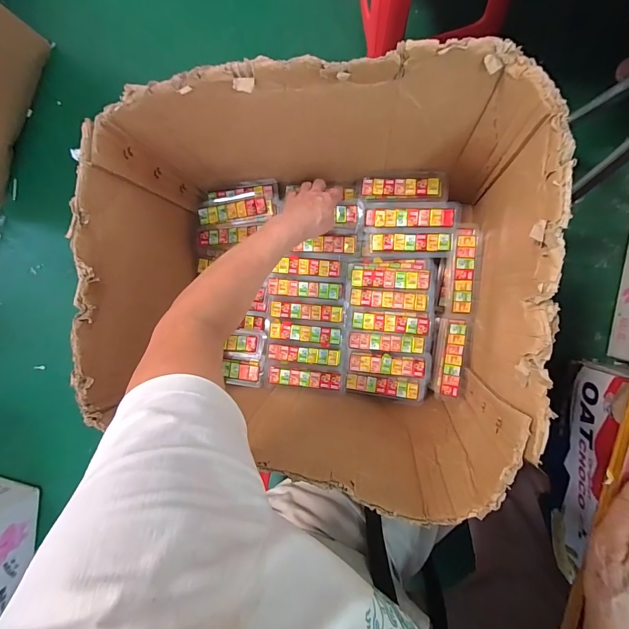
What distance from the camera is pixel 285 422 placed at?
464 mm

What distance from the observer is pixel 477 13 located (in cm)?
82.2

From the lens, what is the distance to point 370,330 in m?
0.551

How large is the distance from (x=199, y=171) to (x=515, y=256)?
0.471m

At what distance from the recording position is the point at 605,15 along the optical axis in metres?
0.699

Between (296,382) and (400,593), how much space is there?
303 mm

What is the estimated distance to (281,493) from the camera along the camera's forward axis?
47.3 centimetres

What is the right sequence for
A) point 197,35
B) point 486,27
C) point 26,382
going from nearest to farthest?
point 486,27 → point 197,35 → point 26,382

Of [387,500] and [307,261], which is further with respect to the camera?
[307,261]

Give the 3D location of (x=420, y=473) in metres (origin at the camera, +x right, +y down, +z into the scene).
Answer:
(0.128, 0.193, 0.406)

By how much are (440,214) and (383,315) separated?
0.180 metres

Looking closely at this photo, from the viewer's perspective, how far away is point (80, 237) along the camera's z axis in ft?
1.249

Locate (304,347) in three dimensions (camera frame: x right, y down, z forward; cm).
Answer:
(-1.8, 5.7, 57.3)

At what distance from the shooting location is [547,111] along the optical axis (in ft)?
1.037

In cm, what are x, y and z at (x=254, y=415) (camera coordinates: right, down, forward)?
(-8.4, 14.2, 46.9)

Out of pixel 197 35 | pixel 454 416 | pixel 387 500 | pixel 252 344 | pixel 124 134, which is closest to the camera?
pixel 387 500

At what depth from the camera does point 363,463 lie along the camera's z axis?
0.406 m

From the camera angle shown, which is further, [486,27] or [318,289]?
[486,27]

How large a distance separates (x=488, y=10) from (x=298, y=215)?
0.759 metres

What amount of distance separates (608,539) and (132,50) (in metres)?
1.551

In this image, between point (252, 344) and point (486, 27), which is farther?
point (486, 27)

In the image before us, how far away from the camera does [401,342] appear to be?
547 millimetres

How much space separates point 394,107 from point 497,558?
808 millimetres
